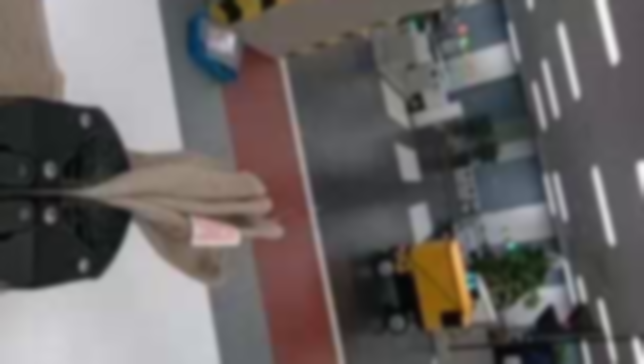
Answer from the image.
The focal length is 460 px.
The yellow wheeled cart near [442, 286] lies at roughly 13.1 ft from the camera.
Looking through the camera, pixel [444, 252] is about 13.4 ft away.
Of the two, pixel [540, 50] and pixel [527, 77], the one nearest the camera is pixel [540, 50].
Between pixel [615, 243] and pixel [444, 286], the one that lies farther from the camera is pixel [615, 243].
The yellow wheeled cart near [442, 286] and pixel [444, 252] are 1.0 ft apart.
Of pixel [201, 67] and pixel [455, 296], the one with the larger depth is pixel [455, 296].
